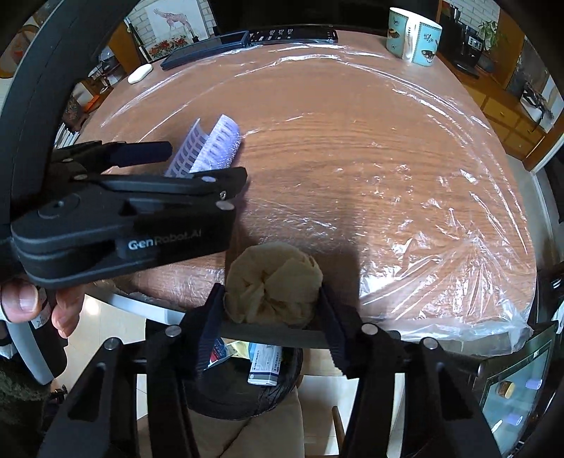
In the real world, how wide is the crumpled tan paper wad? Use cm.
My estimate is 5.0 cm.
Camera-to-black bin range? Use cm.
Roughly 30.2 cm.
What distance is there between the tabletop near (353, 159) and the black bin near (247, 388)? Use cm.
Estimated: 36.5 cm.
